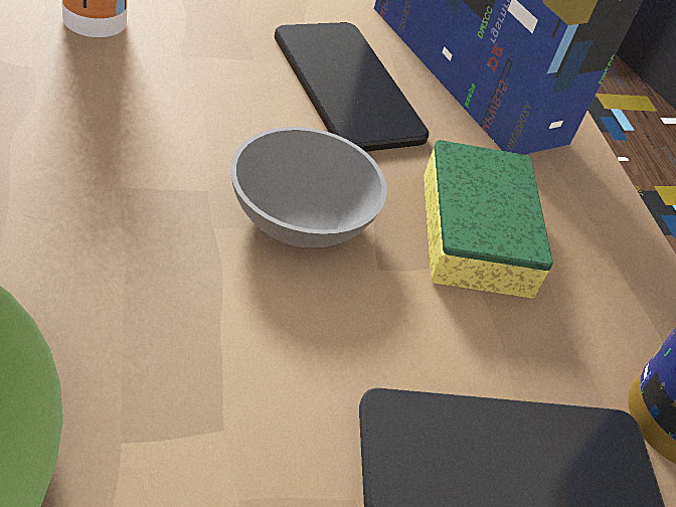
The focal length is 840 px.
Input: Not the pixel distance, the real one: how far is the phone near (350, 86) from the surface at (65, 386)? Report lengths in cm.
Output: 30.2
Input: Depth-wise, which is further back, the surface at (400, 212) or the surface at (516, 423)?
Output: surface at (400, 212)
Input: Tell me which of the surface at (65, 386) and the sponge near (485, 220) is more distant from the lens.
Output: sponge near (485, 220)
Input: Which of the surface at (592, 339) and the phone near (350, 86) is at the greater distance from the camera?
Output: phone near (350, 86)
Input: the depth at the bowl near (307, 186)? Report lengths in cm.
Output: 51.7
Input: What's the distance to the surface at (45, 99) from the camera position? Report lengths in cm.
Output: 53.2
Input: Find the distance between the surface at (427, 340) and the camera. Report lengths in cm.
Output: 45.7
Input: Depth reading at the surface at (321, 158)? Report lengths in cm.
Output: 51.6
